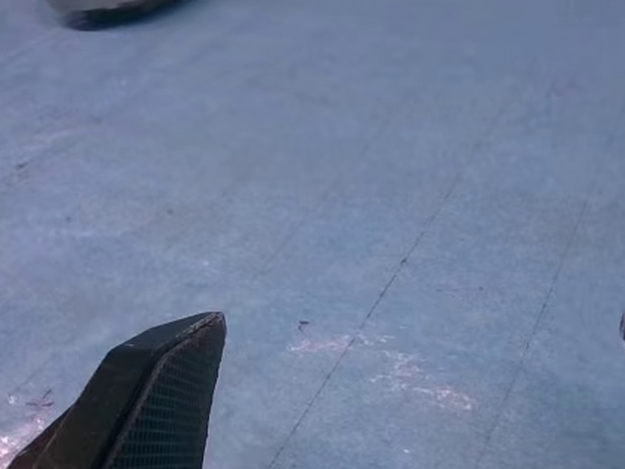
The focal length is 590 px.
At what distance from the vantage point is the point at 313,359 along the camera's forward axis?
0.140 metres

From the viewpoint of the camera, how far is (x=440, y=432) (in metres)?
0.118

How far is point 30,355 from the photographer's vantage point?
0.159 m

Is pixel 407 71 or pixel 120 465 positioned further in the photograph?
pixel 407 71

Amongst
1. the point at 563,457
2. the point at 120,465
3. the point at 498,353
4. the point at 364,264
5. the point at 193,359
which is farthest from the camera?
the point at 364,264

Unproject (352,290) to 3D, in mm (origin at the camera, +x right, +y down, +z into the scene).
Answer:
(11, 15, 155)

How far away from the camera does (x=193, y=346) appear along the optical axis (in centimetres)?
8.8

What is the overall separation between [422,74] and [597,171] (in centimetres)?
8.9

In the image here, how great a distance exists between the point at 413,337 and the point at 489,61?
0.480 feet

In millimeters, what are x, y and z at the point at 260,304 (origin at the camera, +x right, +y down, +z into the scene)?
(-13, 19, 157)

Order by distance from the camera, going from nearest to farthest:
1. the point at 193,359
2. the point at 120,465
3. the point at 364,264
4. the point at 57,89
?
the point at 120,465 < the point at 193,359 < the point at 364,264 < the point at 57,89

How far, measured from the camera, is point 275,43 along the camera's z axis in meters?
0.285

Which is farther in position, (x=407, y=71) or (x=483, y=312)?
(x=407, y=71)

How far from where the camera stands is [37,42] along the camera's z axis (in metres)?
0.345

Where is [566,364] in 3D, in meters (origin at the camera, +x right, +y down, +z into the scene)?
(0.056, 0.029, 0.124)

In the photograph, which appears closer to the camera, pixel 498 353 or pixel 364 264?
pixel 498 353

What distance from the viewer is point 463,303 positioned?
0.470 ft

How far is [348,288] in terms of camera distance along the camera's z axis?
155 millimetres

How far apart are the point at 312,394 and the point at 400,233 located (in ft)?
0.186

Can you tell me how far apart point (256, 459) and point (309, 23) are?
0.232 m

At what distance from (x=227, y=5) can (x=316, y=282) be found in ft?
0.759

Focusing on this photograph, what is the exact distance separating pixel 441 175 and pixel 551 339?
0.071 m

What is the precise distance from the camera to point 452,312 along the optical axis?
0.466ft
